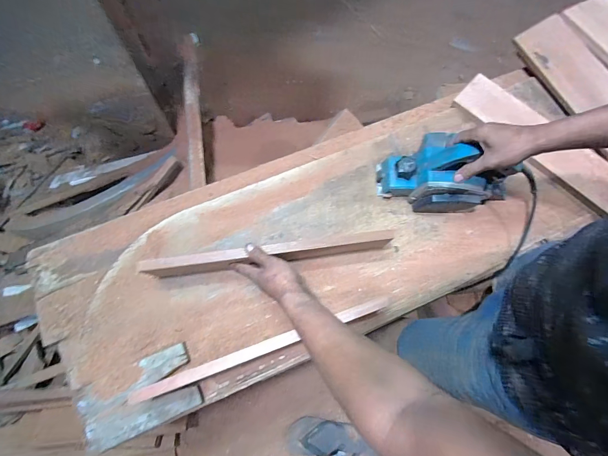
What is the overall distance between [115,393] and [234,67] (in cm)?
153.5

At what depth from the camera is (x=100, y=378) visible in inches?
23.52

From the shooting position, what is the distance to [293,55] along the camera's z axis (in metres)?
1.77

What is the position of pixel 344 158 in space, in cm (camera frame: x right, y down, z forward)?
(9.3, -15.8, 74.0)

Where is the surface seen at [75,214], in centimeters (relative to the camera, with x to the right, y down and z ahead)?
(-79.2, -4.7, 111.8)

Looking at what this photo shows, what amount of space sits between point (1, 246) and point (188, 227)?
1.02 meters

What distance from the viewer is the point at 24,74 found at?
154.7 cm

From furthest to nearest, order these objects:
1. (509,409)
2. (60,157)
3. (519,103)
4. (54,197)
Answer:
(60,157), (54,197), (519,103), (509,409)

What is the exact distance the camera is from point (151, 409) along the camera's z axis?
0.58 metres

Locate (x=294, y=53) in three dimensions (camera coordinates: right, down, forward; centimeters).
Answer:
(-5.3, -95.8, 177.4)

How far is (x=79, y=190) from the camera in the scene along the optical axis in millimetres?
1255

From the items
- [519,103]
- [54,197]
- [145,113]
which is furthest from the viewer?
[145,113]

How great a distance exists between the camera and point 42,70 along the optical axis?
1579 millimetres

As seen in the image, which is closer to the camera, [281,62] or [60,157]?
[60,157]

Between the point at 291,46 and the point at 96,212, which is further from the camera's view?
the point at 291,46

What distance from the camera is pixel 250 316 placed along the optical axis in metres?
0.64

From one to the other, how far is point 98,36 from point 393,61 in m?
1.61

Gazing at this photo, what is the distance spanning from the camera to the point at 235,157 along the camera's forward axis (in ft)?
3.54

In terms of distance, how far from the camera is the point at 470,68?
1.79 m

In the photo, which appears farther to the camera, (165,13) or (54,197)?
(165,13)

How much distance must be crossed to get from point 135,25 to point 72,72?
1113 millimetres

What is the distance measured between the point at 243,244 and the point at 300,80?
1395mm

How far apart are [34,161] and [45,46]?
0.67 metres
